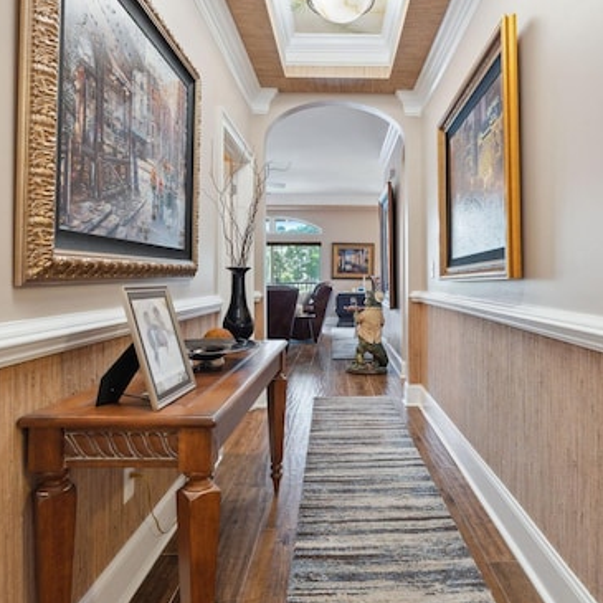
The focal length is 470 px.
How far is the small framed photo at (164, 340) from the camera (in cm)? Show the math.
Endpoints: (140, 286), (172, 403)
Actual size ≈ 31.1 cm
Apparent size = sqrt((172 - 140)^2 + (403 - 286)^2) = 121 px
Distance from the camera = focal length * actual size / apparent size = 470 * 31.1 / 121 = 120.8 cm
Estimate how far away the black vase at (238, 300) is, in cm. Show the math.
Endpoints: (238, 266), (238, 342)
Actual size ≈ 33.9 cm
Apparent size = 342 - 266 = 76 px
Distance from the camera = focal length * actual size / apparent size = 470 * 33.9 / 76 = 209.6 cm
